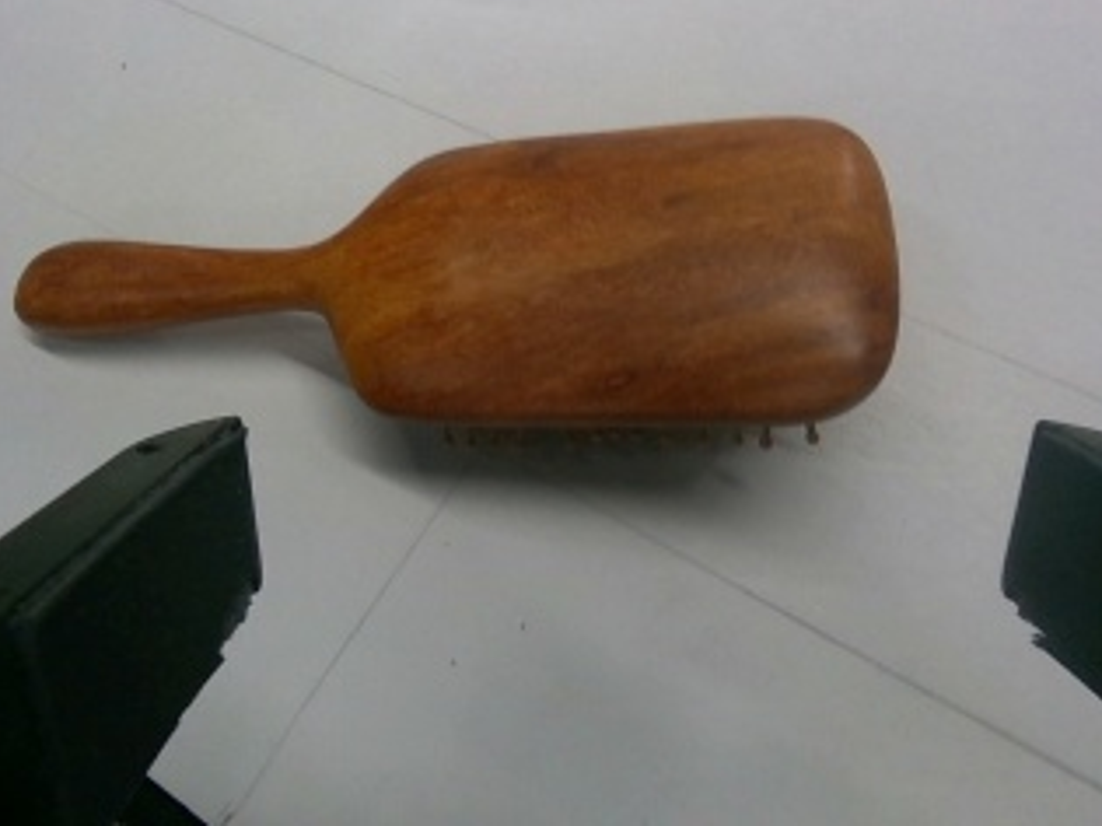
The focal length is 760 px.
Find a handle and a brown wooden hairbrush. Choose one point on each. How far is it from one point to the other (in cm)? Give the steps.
Handle: pixel (99, 288), depth ≈ 21.1 cm
Brown wooden hairbrush: pixel (624, 278), depth ≈ 16.9 cm
Offset across the image ≈ 14.3 cm
Depth offset = 21.1 - 16.9 = 4.2 cm
Total distance = √(offset across the image² + depth offset²) = √(14.3² + 4.2²) = 14.9 cm
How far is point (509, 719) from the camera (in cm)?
17.7
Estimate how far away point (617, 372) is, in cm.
16.4
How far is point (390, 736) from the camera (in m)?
0.177
